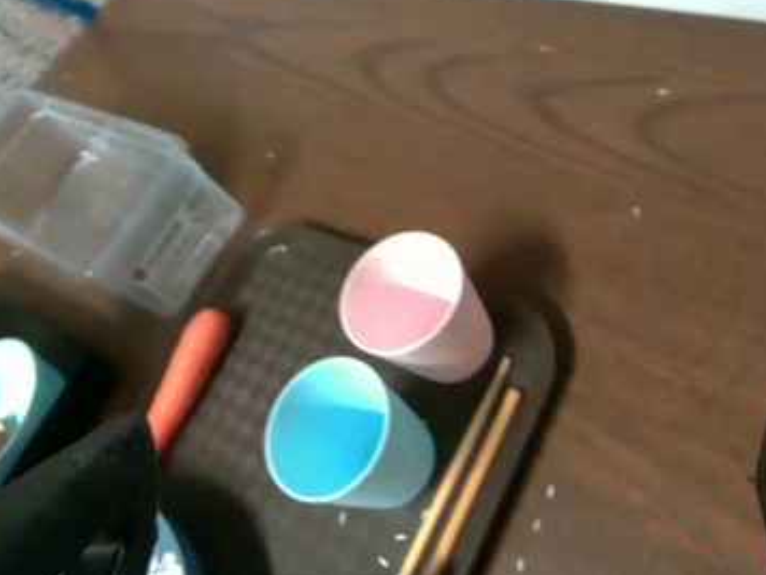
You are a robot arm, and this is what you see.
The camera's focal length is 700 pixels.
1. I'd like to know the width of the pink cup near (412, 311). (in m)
0.073 meters
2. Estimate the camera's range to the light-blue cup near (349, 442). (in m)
0.421 meters
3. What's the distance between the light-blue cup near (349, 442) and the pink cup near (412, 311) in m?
0.087 meters
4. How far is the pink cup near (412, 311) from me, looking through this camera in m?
0.429 meters
